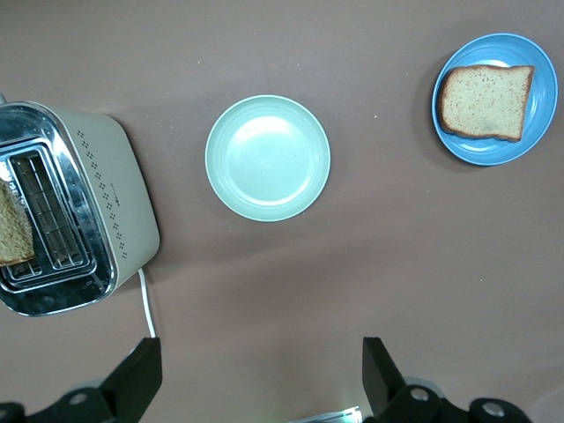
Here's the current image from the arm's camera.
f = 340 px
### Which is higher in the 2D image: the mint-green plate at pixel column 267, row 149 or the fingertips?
The mint-green plate at pixel column 267, row 149

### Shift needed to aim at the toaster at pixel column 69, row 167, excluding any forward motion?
23.4 centimetres left, 9.6 centimetres up

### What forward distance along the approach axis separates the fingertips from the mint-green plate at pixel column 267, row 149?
Roughly 40.5 centimetres

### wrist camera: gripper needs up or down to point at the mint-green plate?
Up

